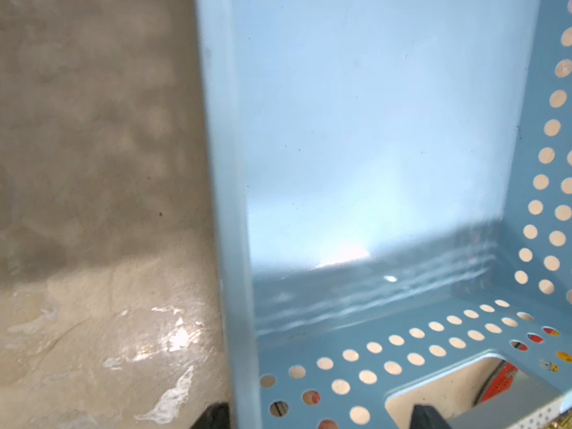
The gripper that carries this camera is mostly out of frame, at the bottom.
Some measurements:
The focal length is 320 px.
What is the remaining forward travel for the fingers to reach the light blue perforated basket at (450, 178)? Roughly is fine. Roughly 12 cm ahead of the tips.
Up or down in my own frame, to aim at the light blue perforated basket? Nudge it up.
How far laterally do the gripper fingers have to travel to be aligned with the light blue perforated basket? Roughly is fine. It's 7 cm to the right.
